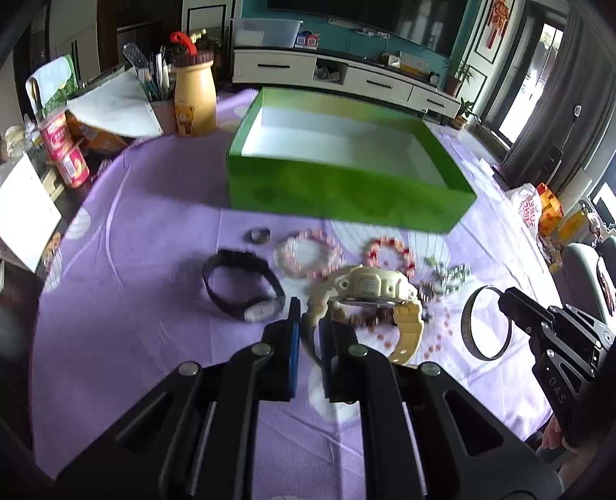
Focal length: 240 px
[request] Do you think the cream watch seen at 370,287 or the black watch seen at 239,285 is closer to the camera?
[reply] cream watch
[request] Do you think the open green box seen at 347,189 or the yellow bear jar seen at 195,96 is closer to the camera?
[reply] open green box
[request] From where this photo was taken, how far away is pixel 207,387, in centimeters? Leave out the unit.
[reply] 6.2
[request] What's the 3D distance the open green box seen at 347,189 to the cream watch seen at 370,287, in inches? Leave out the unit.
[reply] 5.5
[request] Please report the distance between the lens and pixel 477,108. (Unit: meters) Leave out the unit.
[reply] 1.891
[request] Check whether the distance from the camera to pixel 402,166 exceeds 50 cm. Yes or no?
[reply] No
